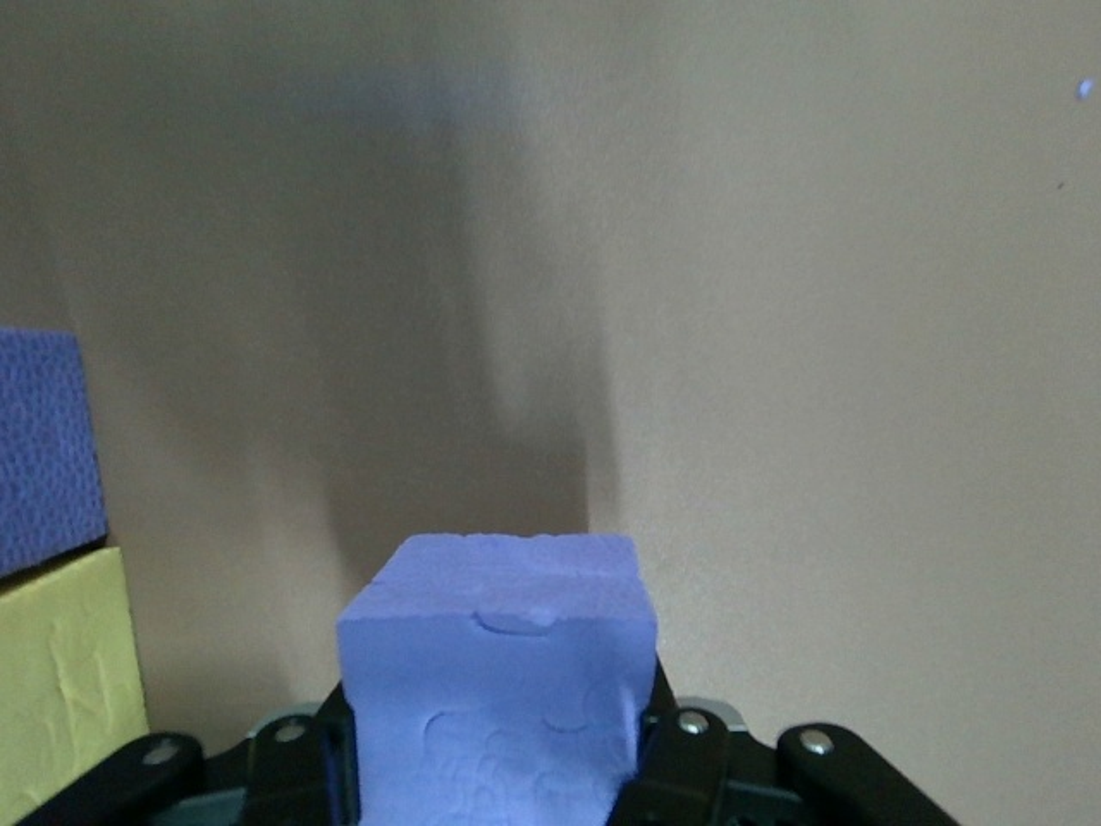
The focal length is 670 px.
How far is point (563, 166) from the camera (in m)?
0.199
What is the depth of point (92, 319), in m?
0.190
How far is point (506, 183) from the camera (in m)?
0.198
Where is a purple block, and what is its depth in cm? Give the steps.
Pixel: (499, 658)
Edges: (343, 680), (652, 680)
Span in the image = 652 - 343 = 309 px
Real span ~ 5.4 cm
Distance = focal length * real span / span in the image = 670 * 5.4 / 309 = 11.7 cm
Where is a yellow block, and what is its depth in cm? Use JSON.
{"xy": [71, 684], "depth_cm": 16.8}
